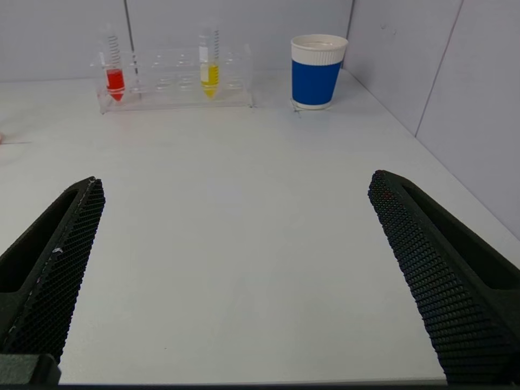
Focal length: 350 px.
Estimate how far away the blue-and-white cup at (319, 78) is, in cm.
51.8
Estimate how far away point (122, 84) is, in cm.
54.0
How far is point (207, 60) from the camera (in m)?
0.512
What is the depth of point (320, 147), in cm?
43.7
